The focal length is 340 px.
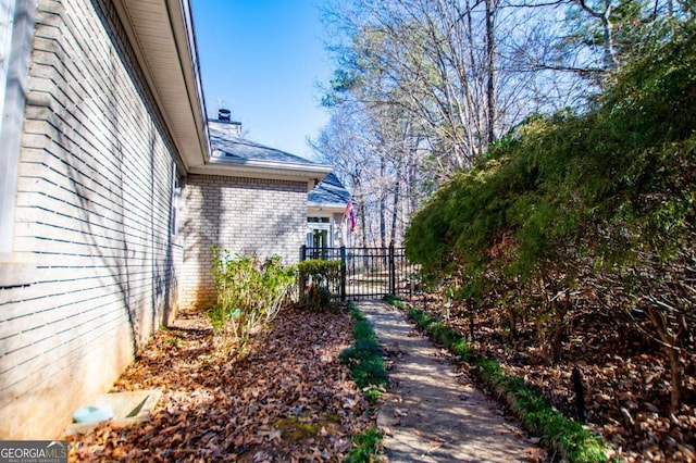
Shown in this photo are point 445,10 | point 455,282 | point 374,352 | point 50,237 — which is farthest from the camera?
point 445,10

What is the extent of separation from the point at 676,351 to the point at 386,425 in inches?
108

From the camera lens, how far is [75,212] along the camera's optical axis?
2580mm

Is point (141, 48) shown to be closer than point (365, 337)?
Yes

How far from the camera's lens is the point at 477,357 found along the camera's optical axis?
4535 millimetres

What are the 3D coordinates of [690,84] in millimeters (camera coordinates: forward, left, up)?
(1953, -1991, 858)

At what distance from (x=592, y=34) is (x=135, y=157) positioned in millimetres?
7779

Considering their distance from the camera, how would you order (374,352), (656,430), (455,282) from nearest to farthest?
(656,430), (374,352), (455,282)

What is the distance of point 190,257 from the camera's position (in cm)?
820

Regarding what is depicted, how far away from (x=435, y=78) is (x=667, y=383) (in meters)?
7.55

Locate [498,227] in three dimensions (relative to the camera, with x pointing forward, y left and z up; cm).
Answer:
(365, -164, 4)

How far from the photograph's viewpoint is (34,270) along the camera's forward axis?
2018 millimetres

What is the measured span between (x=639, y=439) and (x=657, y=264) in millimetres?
1455

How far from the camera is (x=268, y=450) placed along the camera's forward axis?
2441mm

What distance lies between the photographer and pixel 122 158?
12.4ft

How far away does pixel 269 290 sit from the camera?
492cm

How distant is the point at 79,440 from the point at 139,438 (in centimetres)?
38

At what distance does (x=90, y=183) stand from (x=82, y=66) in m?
0.92

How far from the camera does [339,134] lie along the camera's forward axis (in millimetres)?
21359

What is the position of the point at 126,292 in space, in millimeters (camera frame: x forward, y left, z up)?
(3938, 2597, -721)

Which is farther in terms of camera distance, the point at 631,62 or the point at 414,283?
the point at 414,283

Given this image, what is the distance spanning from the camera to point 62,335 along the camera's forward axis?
7.98ft

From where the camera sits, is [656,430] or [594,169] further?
[656,430]
